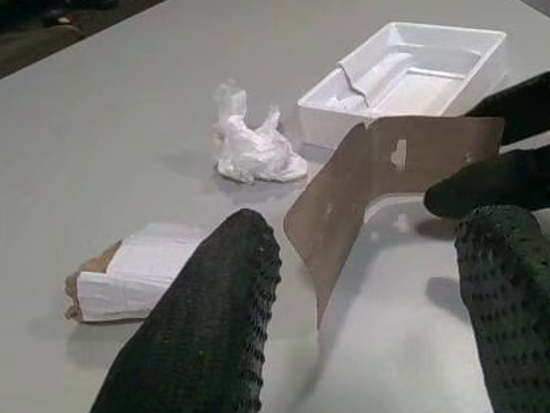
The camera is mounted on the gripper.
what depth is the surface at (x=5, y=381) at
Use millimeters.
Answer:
269 millimeters
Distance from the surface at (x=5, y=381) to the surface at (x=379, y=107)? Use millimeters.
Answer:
282 millimeters
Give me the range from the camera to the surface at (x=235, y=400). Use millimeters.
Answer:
68 millimeters
